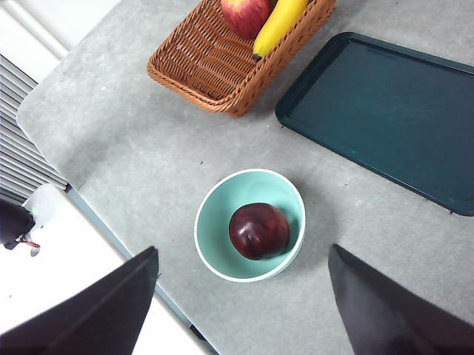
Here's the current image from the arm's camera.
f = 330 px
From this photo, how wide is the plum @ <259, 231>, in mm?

Around 64 mm across.

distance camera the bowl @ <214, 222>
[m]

0.375 m, roughly.

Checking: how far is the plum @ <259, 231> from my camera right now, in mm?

The camera is 326 mm from the plum @ <259, 231>.

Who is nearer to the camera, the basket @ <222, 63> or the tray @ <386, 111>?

The tray is closer.

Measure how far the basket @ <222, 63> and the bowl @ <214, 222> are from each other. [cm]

About 28.0 cm apart.

